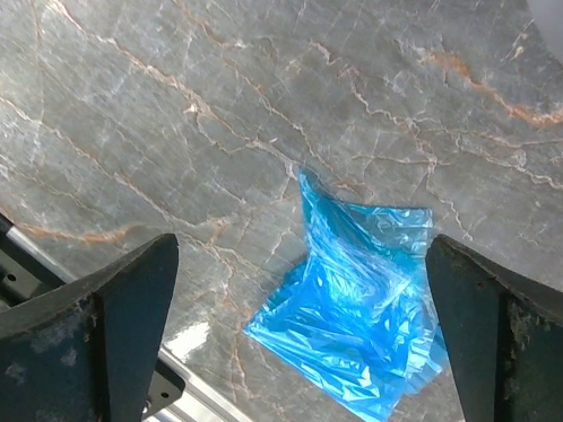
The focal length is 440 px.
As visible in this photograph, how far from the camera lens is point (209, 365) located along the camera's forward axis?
0.343 meters

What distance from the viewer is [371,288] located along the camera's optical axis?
259 mm

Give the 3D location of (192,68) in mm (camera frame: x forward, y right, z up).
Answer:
(237, -47, 77)

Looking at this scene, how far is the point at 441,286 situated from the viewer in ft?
0.439

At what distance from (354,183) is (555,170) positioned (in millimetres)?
113

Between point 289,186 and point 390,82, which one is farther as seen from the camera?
point 289,186

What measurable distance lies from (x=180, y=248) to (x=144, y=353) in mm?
173

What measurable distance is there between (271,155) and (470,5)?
128mm

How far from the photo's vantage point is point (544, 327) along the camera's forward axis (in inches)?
3.03

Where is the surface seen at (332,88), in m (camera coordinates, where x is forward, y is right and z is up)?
(0.232, 0.027, 0.065)

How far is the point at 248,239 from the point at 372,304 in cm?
8.7

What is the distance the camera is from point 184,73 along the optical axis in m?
0.239

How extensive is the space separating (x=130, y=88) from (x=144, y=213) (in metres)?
0.080

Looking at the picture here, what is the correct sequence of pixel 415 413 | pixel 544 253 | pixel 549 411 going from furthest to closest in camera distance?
pixel 415 413, pixel 544 253, pixel 549 411

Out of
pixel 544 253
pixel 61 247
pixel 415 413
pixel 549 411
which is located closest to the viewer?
pixel 549 411

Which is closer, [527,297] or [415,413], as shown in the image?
[527,297]

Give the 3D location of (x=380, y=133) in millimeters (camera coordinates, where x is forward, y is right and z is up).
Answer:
(241, 55, 43)

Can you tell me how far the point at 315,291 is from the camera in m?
0.268

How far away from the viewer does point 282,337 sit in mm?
279

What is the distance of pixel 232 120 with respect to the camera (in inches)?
9.77

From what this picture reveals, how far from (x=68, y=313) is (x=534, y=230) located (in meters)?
0.256

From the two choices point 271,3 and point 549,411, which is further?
point 271,3

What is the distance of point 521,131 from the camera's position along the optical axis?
230mm
